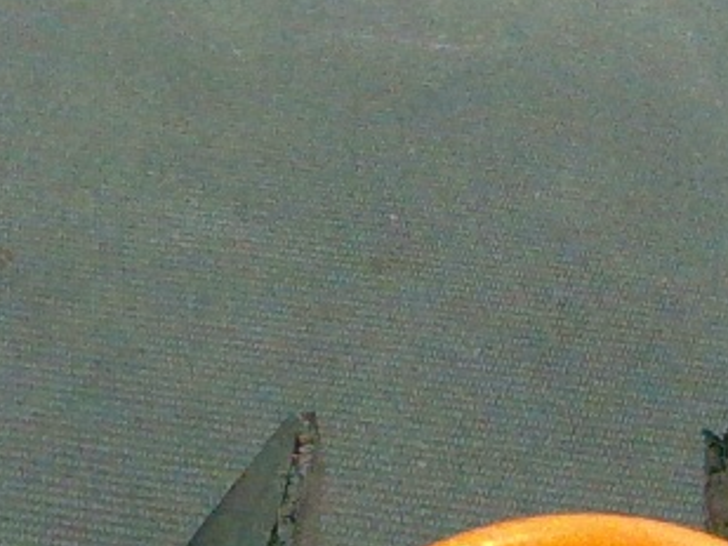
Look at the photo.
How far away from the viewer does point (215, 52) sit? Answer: 33 cm
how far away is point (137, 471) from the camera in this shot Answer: 25 cm
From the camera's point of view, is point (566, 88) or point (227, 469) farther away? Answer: point (566, 88)
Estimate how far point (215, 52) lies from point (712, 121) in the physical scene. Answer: 18 cm
